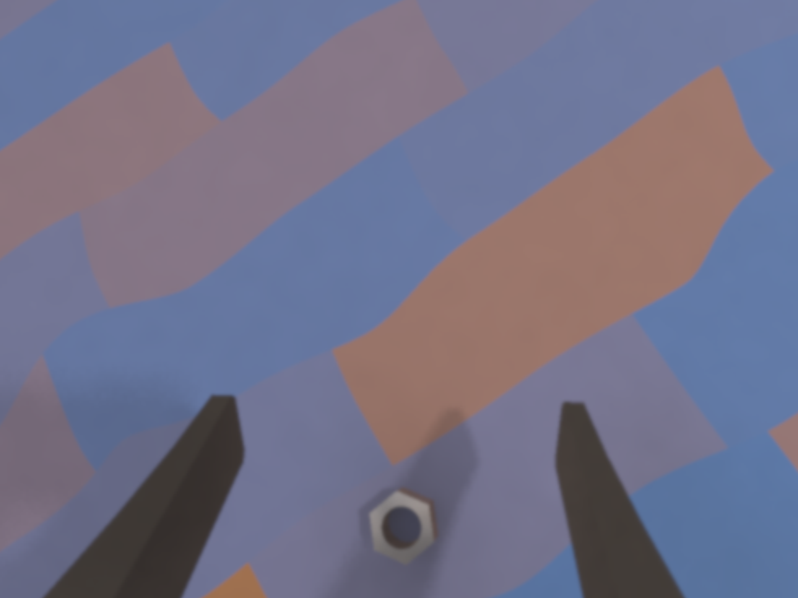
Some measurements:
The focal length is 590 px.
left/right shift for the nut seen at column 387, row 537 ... Left by 0.6 centimeters
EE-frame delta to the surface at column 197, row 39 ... Left by 7.7 centimeters, up by 6.7 centimeters, forward by 12.0 centimeters
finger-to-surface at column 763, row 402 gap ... 10.0 centimeters
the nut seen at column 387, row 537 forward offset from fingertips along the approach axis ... 1.5 centimeters
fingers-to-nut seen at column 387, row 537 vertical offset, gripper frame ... Down by 4.9 centimeters
